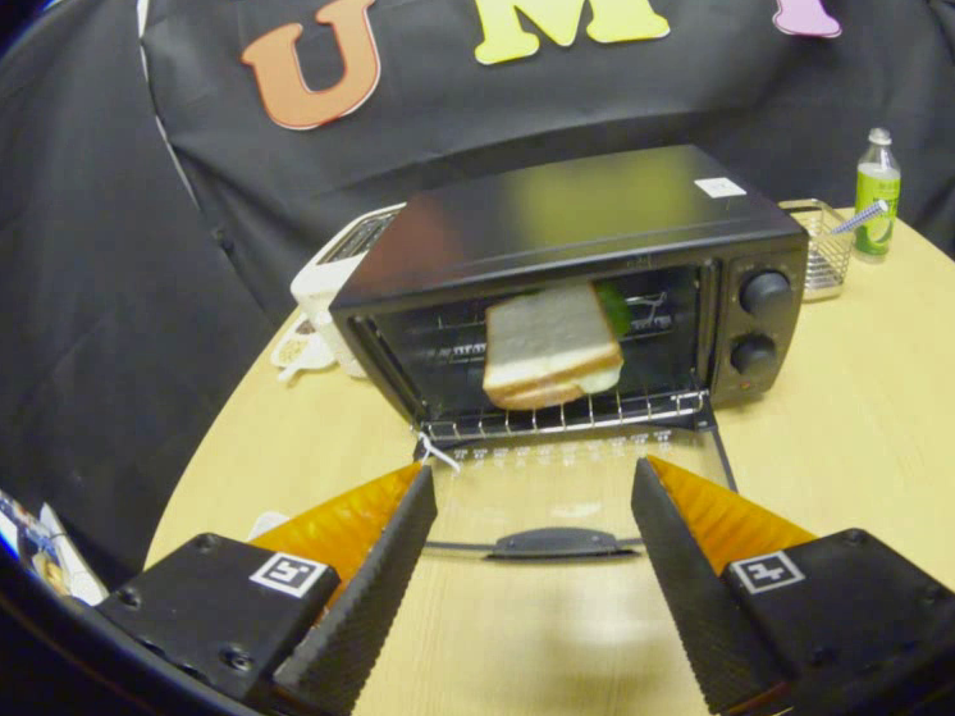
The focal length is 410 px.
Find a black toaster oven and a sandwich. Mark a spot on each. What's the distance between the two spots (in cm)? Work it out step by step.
Black toaster oven: pixel (642, 223), depth: about 24.5 cm
Sandwich: pixel (556, 329), depth: about 29.7 cm
Gap across the image: about 9.3 cm
Depth gap = 29.7 - 24.5 = 5.2 cm
Total distance = sqrt(gap across the image^2 + depth gap^2) = sqrt(9.3^2 + 5.2^2) = 10.7 cm
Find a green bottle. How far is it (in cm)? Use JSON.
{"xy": [868, 249], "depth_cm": 39.4}
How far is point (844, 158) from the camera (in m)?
0.57
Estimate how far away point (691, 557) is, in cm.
7.8
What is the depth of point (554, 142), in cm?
63.6
